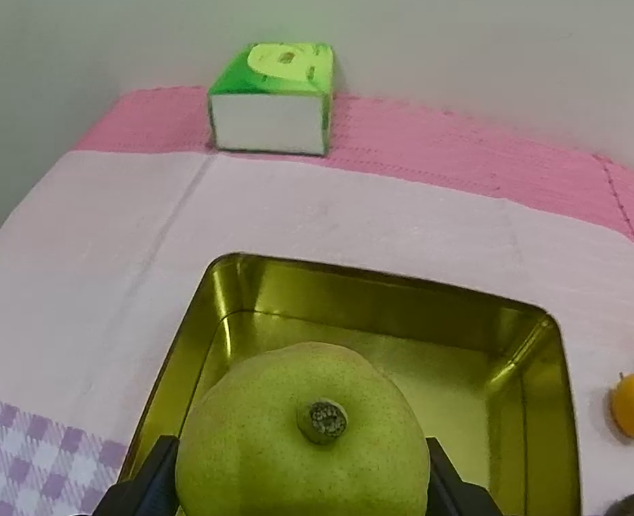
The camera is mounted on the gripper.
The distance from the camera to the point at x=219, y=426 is 3.1 inches.
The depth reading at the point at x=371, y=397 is 3.3 inches.
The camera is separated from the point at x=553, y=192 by 13.6 inches.
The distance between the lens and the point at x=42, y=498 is 5.9 inches.
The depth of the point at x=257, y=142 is 13.5 inches.
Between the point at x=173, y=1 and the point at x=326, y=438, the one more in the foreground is the point at x=326, y=438.
